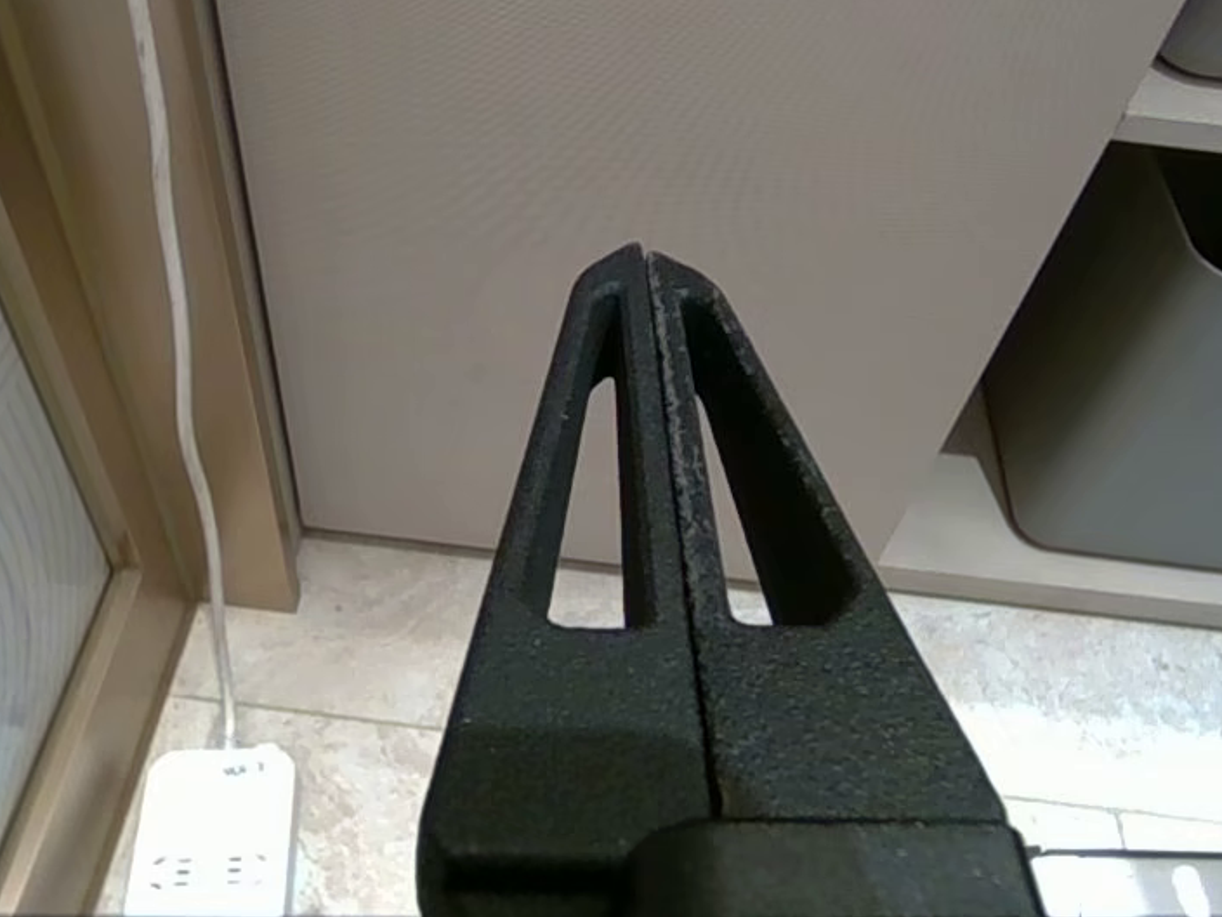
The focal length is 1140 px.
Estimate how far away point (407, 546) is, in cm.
88.0
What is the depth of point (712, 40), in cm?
50.1
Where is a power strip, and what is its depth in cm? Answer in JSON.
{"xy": [210, 860], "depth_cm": 69.5}
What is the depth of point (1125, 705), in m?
0.81
